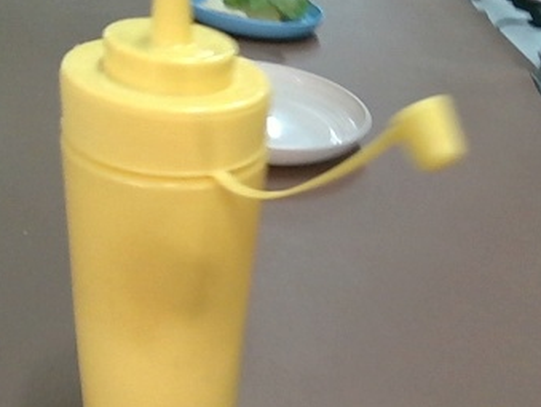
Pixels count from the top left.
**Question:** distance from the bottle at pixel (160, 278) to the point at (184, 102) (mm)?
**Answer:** 56

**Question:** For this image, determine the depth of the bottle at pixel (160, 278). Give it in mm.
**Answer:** 195

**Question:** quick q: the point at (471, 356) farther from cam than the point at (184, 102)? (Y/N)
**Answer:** Y

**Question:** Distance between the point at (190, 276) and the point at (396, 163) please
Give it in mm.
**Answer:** 384

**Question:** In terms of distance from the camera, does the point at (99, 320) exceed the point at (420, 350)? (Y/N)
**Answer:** N

